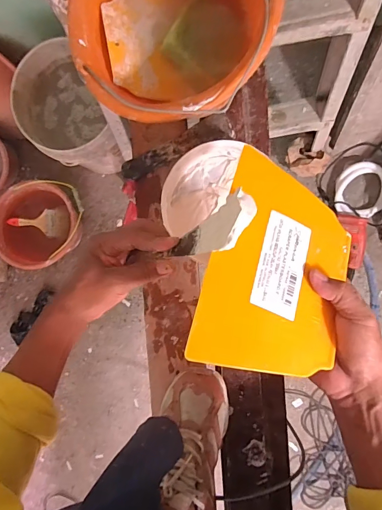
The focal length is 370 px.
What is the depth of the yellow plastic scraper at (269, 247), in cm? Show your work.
Edges: (251, 146), (195, 362)
Real size ~ 21.6 cm
Size in pixels = sqrt((251 - 195)**2 + (362 - 146)**2) = 223 px
Distance = focal length * real size / size in pixels = 370 * 21.6 / 223 = 35.8 cm
